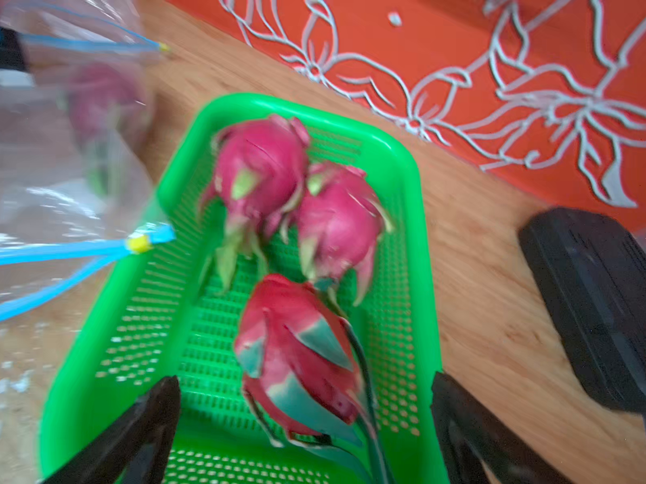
Distance of the point at column 401, row 212 from the lens in cm? Round it.
about 32 centimetres
Estimate the true distance between the point at column 573, row 185 and the point at column 361, row 256. Report lengths in cm. Round it.
about 49 centimetres
How far back from the lens is the point at column 252, row 386 in cm? Round it.
about 20 centimetres
